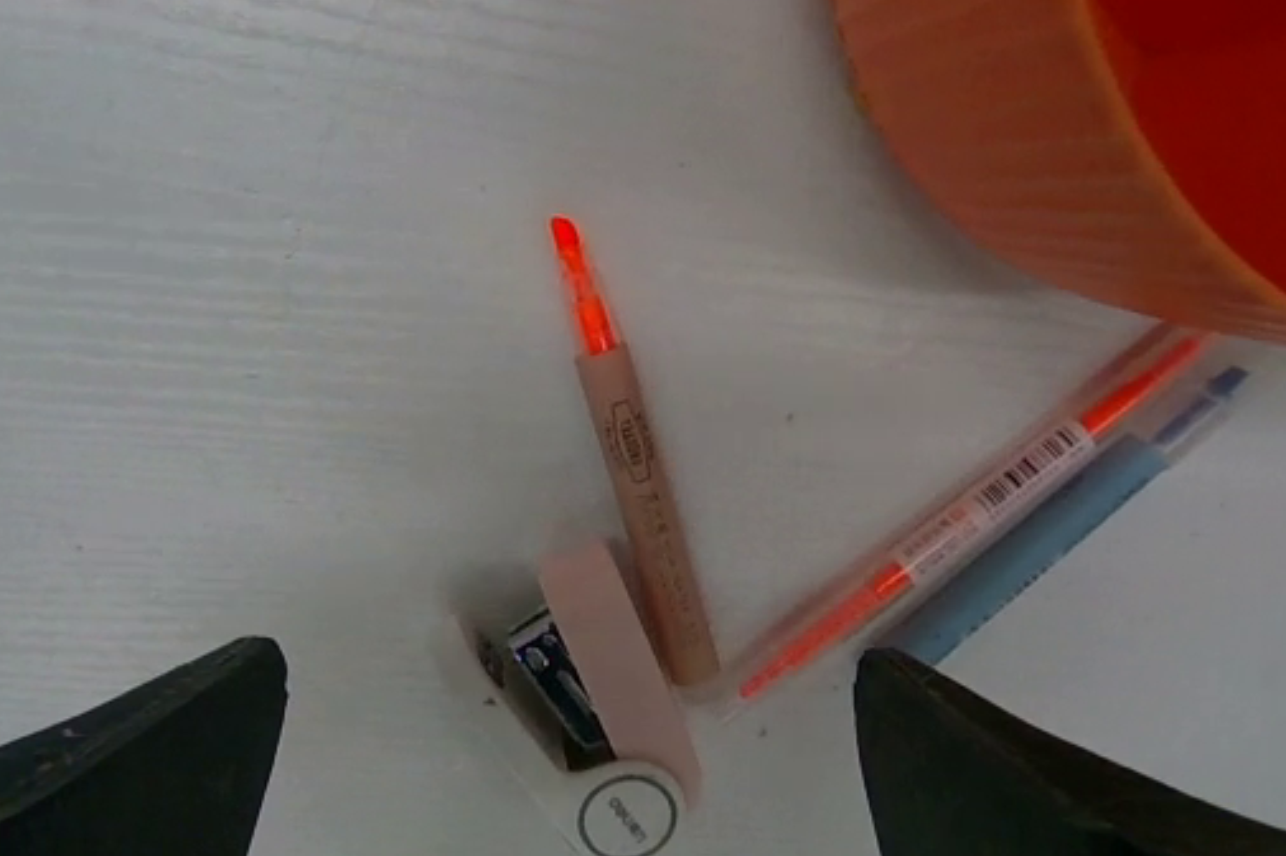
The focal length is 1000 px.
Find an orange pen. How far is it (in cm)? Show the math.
Position in the image: (951, 534)
Endpoints: (739, 698), (1203, 343)
Size in the image = sqrt((1203 - 739)^2 + (698 - 343)^2) = 584 px
Actual size ≈ 12.7 cm
Depth = focal length * actual size / size in the image = 1000 * 12.7 / 584 = 21.7 cm
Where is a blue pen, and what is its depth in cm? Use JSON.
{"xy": [997, 577], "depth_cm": 22.1}
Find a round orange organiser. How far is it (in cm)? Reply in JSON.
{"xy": [1104, 113], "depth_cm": 10.4}
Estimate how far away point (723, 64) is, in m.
0.187
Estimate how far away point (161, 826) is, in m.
0.109
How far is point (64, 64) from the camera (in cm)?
17.5
